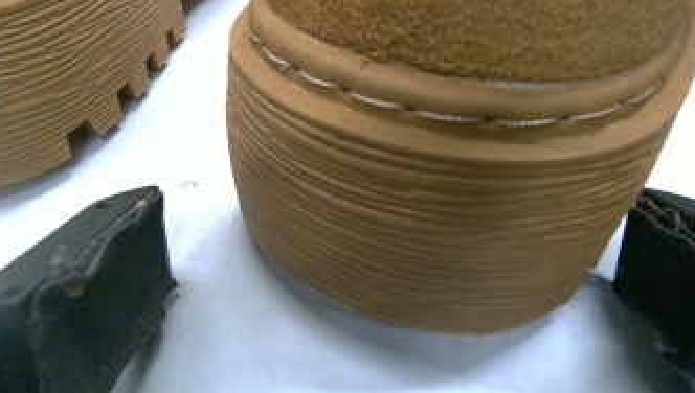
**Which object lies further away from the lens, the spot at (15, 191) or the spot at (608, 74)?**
The spot at (15, 191).

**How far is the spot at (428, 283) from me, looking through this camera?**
7.2 centimetres.

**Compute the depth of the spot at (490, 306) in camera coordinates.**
7.5 centimetres.

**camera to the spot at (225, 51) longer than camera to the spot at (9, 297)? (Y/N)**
Y.

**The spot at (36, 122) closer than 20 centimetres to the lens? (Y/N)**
Y.

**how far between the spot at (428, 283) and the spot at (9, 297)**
5.6 centimetres.

